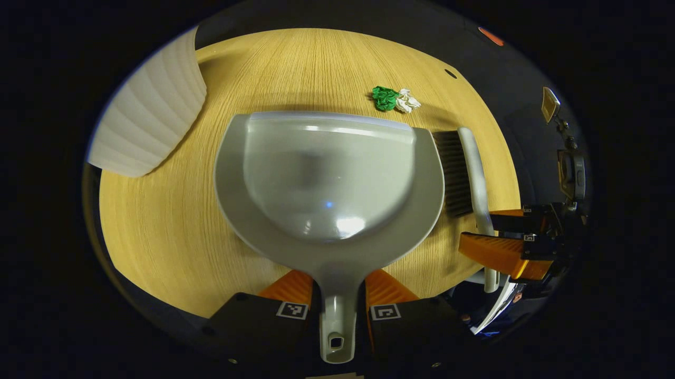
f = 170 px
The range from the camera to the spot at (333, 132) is 16.0 cm.
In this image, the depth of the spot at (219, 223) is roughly 14.6 cm.
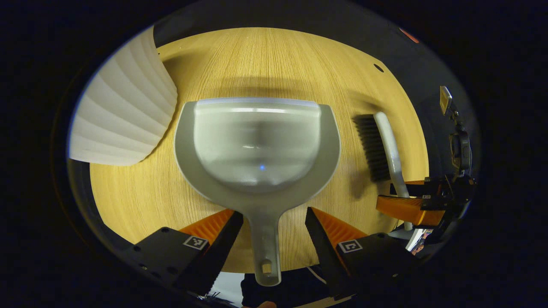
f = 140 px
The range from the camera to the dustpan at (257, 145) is 16.0 cm.
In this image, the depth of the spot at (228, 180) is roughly 15.0 cm.
